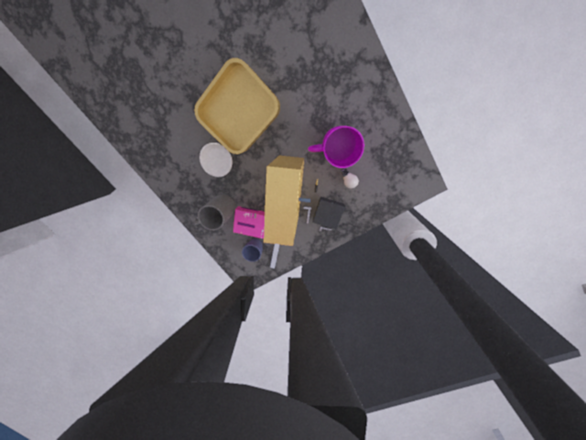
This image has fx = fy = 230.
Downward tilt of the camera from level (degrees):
67
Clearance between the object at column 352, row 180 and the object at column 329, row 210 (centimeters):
4.6
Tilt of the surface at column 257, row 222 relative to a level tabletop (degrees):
0
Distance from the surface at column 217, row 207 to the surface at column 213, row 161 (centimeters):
12.9
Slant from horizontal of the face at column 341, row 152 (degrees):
1
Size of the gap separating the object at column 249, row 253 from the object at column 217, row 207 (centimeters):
8.4
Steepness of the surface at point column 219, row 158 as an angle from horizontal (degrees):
0
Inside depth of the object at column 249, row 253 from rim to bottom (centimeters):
5.0
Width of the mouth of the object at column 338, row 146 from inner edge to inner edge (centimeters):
7.6
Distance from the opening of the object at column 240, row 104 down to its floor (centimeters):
2.7
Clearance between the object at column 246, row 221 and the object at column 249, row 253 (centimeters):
1.4
